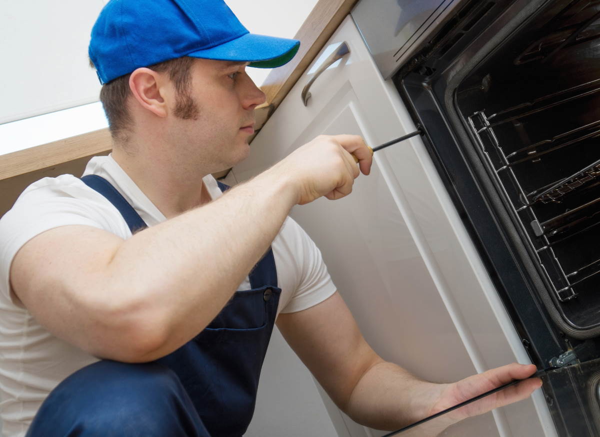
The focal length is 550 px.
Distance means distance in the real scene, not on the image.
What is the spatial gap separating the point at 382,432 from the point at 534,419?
22.1 inches

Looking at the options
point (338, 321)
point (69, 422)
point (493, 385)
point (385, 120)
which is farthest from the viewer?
point (338, 321)

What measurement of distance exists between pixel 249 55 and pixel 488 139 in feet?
1.44

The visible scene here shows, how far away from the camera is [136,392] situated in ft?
1.97

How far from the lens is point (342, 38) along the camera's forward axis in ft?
3.36

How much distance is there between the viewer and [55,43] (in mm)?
1768

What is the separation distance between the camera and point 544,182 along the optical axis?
2.98ft

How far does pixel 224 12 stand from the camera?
41.8 inches

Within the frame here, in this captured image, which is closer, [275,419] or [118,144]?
[118,144]

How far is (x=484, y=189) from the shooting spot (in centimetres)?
85

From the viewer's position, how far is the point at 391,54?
889 mm

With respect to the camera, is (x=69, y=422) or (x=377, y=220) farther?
(x=377, y=220)

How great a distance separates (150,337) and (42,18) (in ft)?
4.96

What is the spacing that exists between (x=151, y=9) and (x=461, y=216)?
2.14 ft

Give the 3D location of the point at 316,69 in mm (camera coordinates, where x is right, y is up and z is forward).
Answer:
(33, 305, 1133)

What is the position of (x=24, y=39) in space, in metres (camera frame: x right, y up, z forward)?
(-0.86, 0.56, 1.73)

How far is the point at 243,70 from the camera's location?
1.09 metres

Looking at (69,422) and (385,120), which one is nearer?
(69,422)

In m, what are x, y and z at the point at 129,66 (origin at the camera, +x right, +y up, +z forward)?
(-0.32, 0.29, 1.03)

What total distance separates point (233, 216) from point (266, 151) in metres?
0.79

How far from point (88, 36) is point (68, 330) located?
56.2 inches

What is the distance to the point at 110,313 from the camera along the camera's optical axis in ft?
2.04

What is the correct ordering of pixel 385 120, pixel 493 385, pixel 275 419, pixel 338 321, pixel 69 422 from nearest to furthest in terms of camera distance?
pixel 69 422 → pixel 493 385 → pixel 385 120 → pixel 338 321 → pixel 275 419
